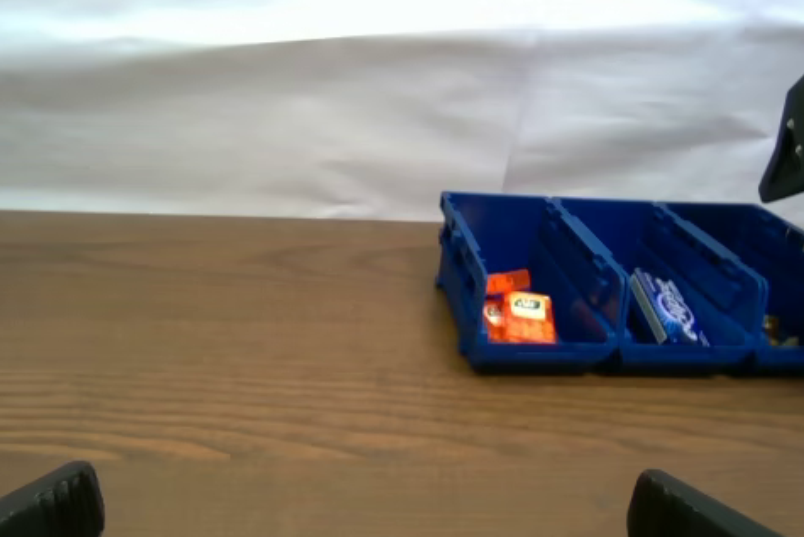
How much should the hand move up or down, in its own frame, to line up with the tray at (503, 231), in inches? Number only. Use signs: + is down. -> 3.7
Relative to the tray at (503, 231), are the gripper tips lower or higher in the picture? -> lower
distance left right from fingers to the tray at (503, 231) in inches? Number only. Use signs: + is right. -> 4.3
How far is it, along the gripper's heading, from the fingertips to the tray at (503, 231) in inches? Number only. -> 16.2
